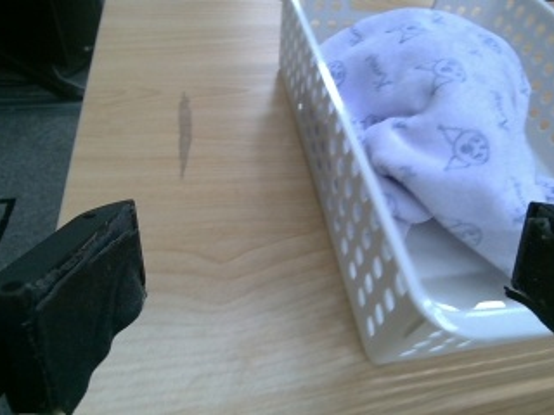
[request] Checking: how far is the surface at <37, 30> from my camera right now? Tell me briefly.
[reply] Estimated at 45.2 in.
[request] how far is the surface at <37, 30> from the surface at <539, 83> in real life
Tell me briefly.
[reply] Roughly 52.7 in in a straight line.
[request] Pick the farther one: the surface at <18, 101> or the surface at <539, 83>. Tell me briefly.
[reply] The surface at <18, 101> is the more distant one.
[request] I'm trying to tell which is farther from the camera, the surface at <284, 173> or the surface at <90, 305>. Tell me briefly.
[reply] The surface at <284, 173> is more distant.
